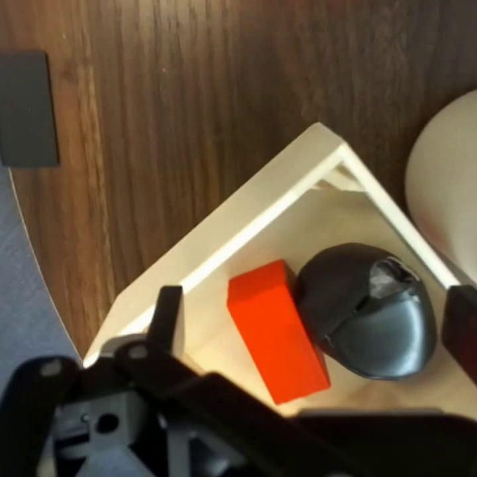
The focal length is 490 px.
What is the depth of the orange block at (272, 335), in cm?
21.3
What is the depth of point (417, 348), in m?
0.184
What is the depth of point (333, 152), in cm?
15.9
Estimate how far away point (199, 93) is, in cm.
21.4
